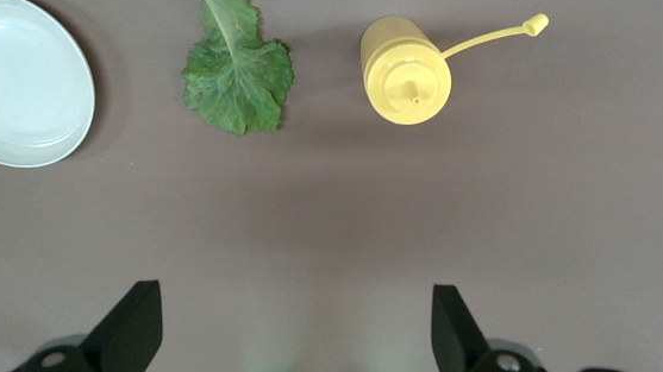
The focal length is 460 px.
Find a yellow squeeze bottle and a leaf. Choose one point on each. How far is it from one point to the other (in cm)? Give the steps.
Yellow squeeze bottle: pixel (406, 71), depth ~ 32.2 cm
Leaf: pixel (239, 76), depth ~ 48.5 cm
Difference in the image plane ~ 14.9 cm
Depth difference = 48.5 - 32.2 = 16.3 cm
Total distance = sqrt(difference in the image plane**2 + depth difference**2) = sqrt(14.9**2 + 16.3**2) = 22.1 cm
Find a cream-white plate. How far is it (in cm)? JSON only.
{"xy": [20, 80], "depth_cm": 51.4}
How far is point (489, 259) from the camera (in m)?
0.572
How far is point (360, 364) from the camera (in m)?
0.641
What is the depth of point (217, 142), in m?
0.536
